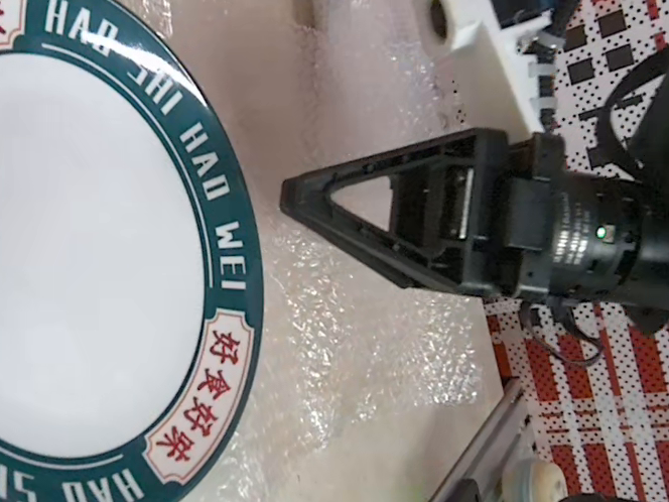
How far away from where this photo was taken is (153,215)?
12.64 inches

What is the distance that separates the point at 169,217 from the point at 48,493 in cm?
14.1

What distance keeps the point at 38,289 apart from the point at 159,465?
0.277ft

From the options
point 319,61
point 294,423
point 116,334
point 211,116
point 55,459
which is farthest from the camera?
point 319,61

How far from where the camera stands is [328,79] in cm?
51.5

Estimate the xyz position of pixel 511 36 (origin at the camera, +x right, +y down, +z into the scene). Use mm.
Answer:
(77, -90, 330)

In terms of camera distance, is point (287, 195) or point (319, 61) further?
point (319, 61)

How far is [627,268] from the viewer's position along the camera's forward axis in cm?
33.1

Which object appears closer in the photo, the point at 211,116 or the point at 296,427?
the point at 211,116

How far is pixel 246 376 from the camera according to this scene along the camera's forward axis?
32.3cm

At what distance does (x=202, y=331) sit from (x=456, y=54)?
17.2cm

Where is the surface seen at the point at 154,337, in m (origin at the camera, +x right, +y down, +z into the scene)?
(-0.085, 0.038, 0.305)

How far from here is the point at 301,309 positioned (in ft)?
1.41

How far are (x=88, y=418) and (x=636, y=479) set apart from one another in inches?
25.94

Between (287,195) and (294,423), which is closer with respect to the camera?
(287,195)

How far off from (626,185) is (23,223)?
0.869 feet

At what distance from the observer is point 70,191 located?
0.28m

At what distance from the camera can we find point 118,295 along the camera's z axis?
291 mm

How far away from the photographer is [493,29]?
324 mm

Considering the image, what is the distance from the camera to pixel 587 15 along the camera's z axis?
714 millimetres

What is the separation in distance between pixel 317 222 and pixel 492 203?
0.07 meters

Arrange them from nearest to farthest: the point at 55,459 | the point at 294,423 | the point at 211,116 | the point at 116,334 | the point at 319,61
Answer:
the point at 55,459 → the point at 116,334 → the point at 211,116 → the point at 294,423 → the point at 319,61

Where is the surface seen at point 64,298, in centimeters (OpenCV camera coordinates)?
(-11.1, 1.9, 26.5)
